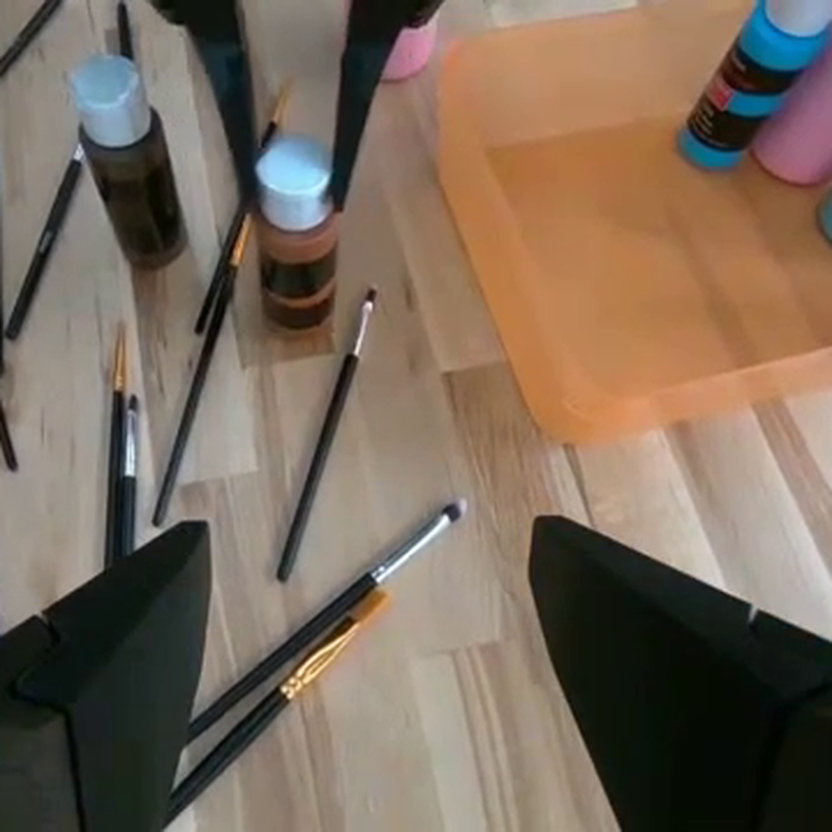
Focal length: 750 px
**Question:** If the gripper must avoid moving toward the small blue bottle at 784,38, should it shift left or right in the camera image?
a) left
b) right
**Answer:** a) left

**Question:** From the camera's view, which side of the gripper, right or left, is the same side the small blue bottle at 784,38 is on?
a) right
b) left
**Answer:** a) right

